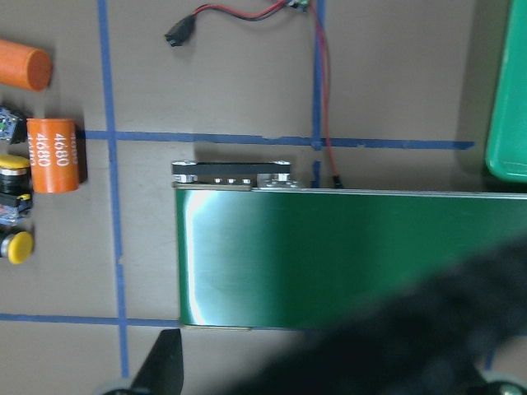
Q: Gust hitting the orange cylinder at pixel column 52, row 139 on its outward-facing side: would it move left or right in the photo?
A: right
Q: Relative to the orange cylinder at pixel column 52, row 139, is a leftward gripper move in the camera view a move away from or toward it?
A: toward
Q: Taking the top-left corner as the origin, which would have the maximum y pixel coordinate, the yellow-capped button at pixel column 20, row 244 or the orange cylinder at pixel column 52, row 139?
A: the yellow-capped button
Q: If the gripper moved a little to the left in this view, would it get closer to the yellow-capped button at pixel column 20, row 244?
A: yes
